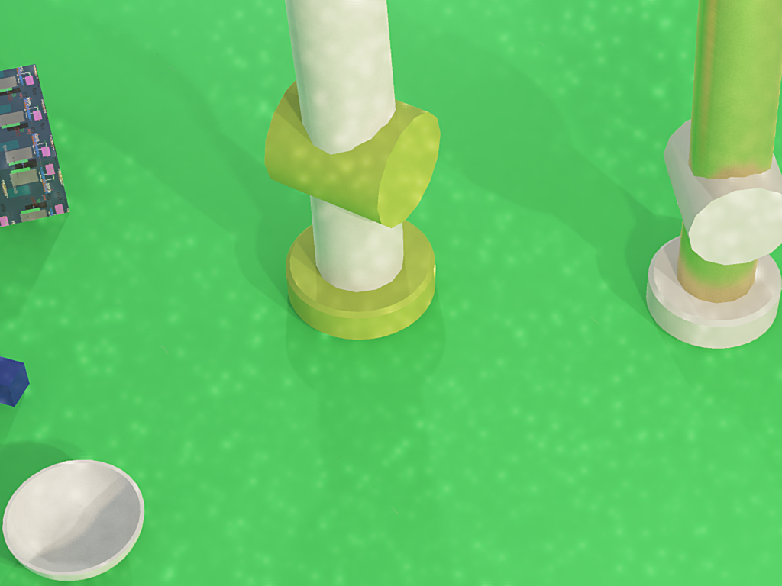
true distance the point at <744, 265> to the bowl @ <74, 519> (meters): 0.58
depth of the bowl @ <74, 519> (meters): 1.44
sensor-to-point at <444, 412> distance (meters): 1.50
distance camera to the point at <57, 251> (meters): 1.64
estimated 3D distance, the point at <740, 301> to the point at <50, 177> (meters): 0.62
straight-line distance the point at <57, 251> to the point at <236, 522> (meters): 0.35
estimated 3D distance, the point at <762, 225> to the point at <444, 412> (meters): 0.30
